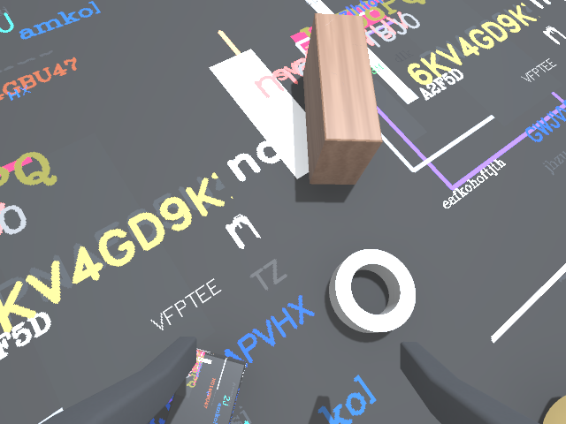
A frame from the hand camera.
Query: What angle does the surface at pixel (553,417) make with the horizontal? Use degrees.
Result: 90
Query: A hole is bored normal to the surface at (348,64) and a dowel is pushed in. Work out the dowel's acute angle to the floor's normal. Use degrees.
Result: 0
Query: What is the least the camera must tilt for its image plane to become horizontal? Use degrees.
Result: 22
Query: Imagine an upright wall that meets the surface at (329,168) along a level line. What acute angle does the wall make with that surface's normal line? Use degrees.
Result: 90
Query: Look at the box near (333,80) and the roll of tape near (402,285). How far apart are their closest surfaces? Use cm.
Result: 6
